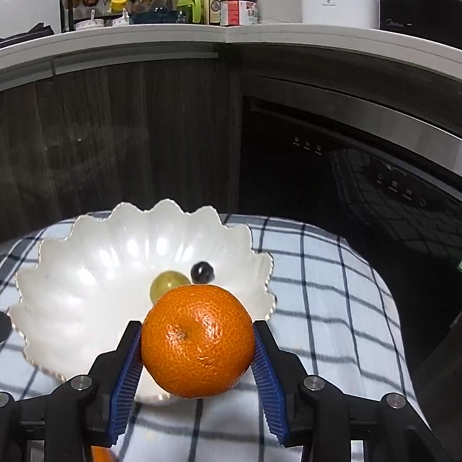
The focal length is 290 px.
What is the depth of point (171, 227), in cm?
39.9
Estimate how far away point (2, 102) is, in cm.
38.5
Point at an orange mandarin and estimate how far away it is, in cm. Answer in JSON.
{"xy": [197, 340], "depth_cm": 9.5}
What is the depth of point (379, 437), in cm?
5.2
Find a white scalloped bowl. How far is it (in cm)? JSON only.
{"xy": [99, 274], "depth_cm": 37.2}
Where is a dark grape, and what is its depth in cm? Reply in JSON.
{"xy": [203, 271], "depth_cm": 34.9}
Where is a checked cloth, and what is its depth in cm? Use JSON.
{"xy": [324, 302], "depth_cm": 32.8}
